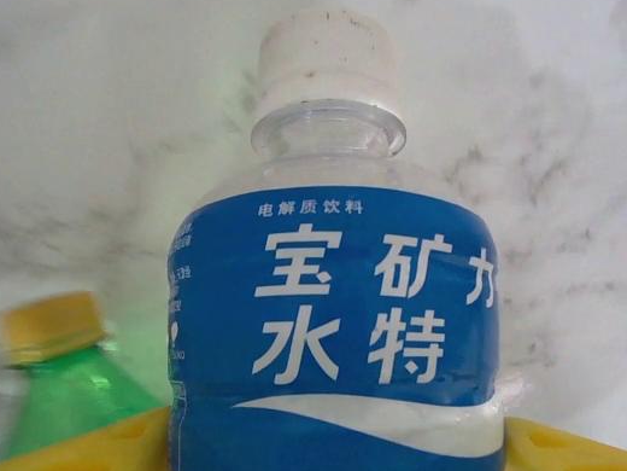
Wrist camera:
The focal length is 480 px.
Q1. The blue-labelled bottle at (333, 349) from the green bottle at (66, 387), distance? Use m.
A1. 0.122 m.

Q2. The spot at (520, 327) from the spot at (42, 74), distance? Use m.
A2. 0.214 m.

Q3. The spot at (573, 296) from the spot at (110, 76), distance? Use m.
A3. 0.203 m.

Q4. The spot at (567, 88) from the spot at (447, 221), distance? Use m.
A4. 0.137 m.

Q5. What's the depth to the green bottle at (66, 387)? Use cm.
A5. 15.4 cm.

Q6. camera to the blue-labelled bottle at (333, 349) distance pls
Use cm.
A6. 7.0 cm.

